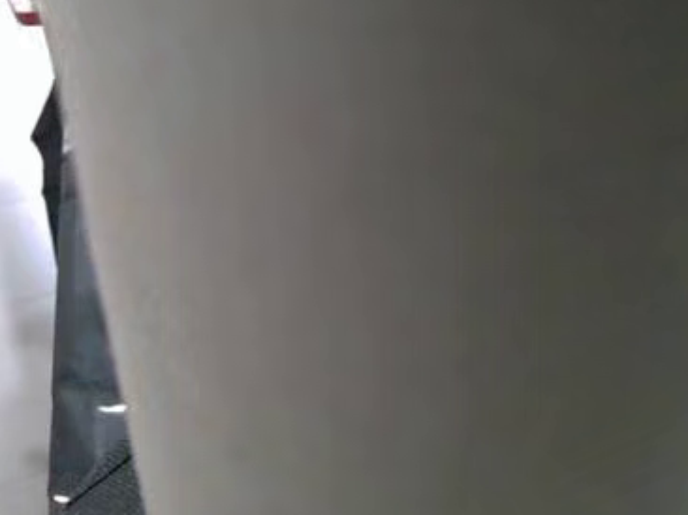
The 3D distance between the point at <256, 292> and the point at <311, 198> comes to 0.8 cm.
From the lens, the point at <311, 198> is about 4.4 cm away.
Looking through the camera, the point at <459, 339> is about 4.6 cm away.
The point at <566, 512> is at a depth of 5.2 cm.
